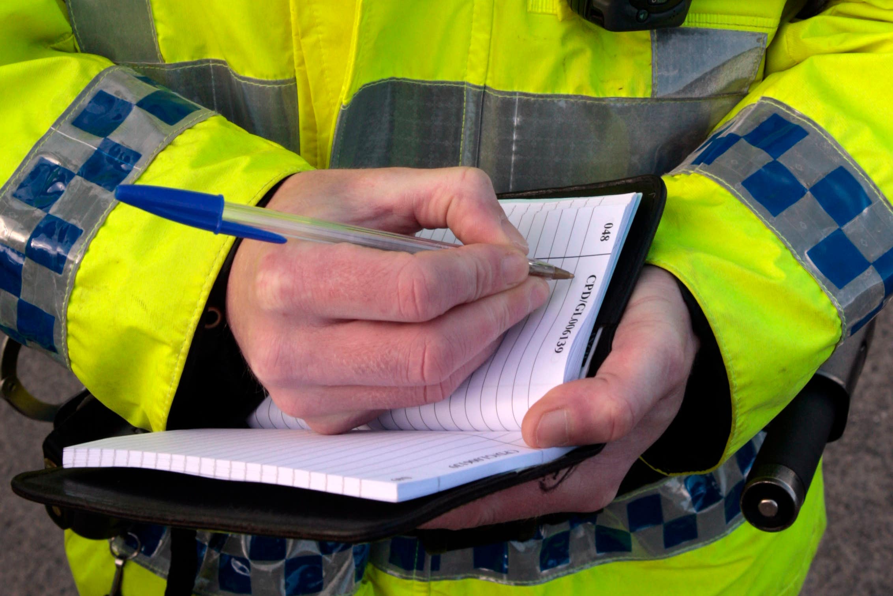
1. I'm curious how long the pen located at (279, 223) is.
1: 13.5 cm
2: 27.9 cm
1
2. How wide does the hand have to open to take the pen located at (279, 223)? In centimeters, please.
0.8 cm
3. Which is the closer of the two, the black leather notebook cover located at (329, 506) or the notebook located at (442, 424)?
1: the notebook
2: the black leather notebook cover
2
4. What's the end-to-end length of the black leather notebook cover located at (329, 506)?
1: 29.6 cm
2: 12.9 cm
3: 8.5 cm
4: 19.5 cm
4
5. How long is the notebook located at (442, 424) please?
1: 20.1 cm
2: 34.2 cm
1
